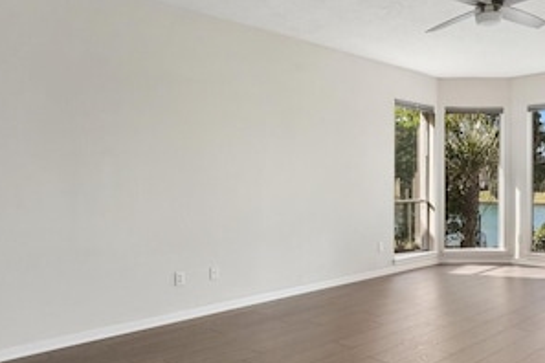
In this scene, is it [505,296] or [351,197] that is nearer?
[505,296]

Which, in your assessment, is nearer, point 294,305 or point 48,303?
point 48,303

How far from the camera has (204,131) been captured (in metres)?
4.77

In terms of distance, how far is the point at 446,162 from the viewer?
22.4 feet

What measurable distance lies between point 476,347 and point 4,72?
389 cm

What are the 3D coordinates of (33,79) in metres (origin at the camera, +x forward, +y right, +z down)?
(4.05, -1.62, -0.74)

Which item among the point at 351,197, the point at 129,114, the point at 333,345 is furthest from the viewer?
the point at 351,197

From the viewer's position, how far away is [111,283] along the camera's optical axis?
4326mm

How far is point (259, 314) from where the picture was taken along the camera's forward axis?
4.64 meters

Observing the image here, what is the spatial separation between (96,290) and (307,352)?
177 centimetres

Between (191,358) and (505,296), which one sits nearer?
(191,358)

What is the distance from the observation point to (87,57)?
4242 mm

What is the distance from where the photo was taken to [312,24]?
4.77 m

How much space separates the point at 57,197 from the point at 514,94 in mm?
5729

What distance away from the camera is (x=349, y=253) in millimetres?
5801

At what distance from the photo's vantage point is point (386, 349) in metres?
3.47

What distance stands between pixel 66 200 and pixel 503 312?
3.76 metres

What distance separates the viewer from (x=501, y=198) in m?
6.57

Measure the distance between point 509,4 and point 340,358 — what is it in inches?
112

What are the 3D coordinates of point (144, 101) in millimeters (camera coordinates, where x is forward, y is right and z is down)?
(4468, -996, -672)

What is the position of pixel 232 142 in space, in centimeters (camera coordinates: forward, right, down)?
(492, -32, -38)

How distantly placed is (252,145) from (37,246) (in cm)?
195

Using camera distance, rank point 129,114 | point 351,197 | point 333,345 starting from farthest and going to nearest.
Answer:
point 351,197
point 129,114
point 333,345
